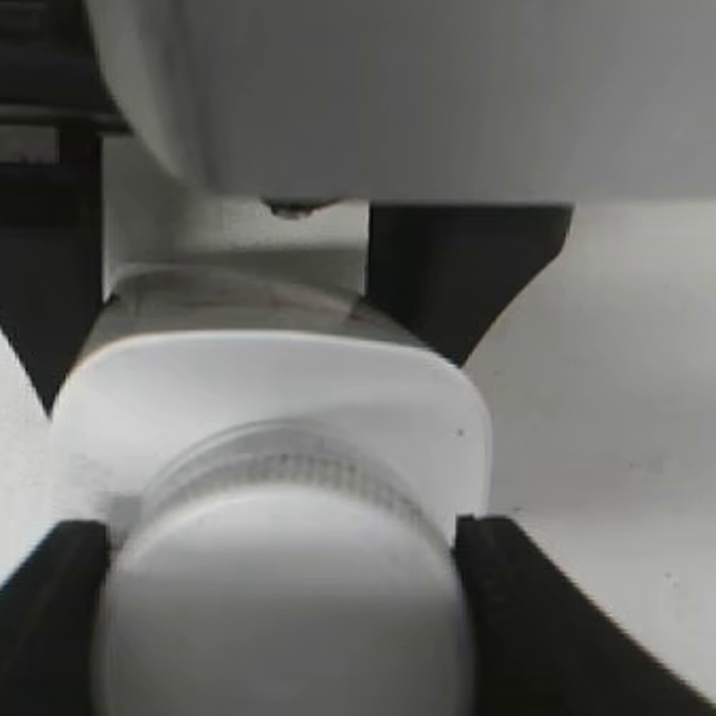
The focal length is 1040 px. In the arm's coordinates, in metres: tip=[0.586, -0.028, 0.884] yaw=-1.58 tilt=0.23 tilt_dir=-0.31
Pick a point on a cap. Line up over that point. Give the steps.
Cap: pixel (287, 693)
Spot straight below the gripper: (285, 600)
Error right in the picture ≈ -0.002 m
Error up in the picture ≈ 0.001 m
Picture right, in the arm's axes = (cos(yaw), sin(yaw)) = (cos(-1.58), sin(-1.58)) = (-0.009, -1.000)
Picture up, in the arm's axes = (-sin(yaw), cos(yaw)) = (1.000, -0.009)
Move = error right · picture right + error up · picture up = -0.002 · (-0.009, -1.000) + 0.001 · (1.000, -0.009) = (0.001, 0.002) m
New position = tip + move = (0.586, -0.028) + (0.001, 0.002) = (0.587, -0.026) m
Length of the move = √(0.001² + 0.002²) = 0.002 m
Lined up already (within 0.02 m)? 0.002 < 0.02, so yes
